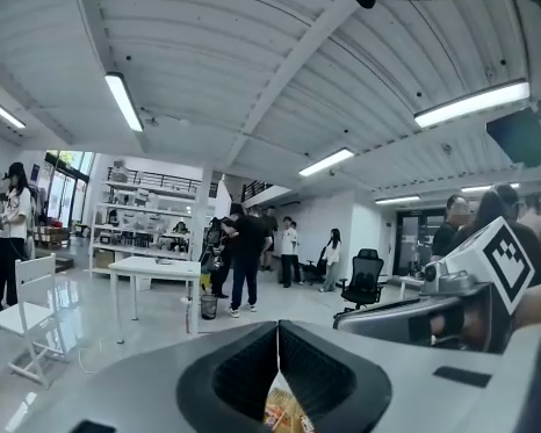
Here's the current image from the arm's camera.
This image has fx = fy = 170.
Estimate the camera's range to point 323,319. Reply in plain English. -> Estimated at 2.26 metres.
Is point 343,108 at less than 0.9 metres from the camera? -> No
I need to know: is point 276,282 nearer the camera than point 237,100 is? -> No
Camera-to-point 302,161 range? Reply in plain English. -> I'd say 3.61 metres.
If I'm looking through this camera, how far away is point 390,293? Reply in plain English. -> That's 3.71 metres.
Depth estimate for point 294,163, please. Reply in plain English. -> Depth: 3.71 metres.
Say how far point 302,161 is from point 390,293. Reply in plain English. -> Estimated: 3.93 metres.
